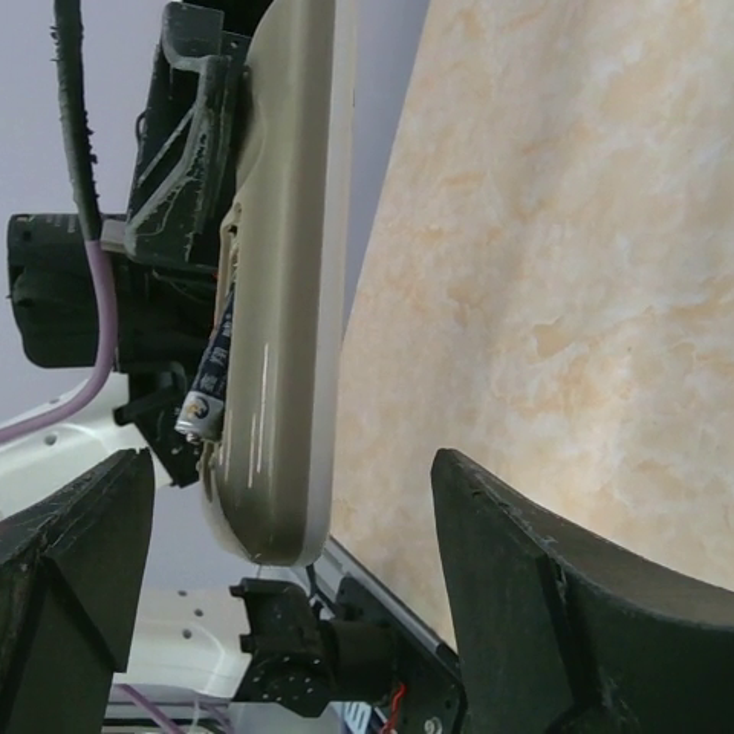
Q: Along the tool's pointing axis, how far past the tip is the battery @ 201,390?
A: 1 cm.
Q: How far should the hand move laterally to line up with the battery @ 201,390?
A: 2 cm left.
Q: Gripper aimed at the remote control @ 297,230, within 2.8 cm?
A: No.
